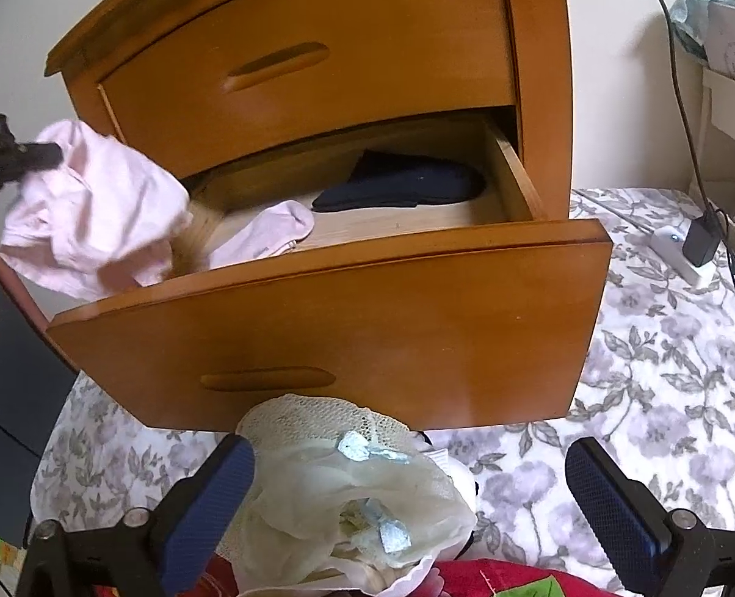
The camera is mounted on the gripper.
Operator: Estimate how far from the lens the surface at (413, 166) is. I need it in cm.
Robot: 39.2 centimeters.
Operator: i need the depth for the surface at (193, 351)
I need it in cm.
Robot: 21.1 centimeters.
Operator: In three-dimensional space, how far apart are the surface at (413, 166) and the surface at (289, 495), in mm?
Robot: 342 millimeters.
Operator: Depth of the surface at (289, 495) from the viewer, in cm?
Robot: 17.6 centimeters.
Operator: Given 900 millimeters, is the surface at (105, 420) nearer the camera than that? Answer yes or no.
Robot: Yes.
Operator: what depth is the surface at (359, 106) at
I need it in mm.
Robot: 287 millimeters.
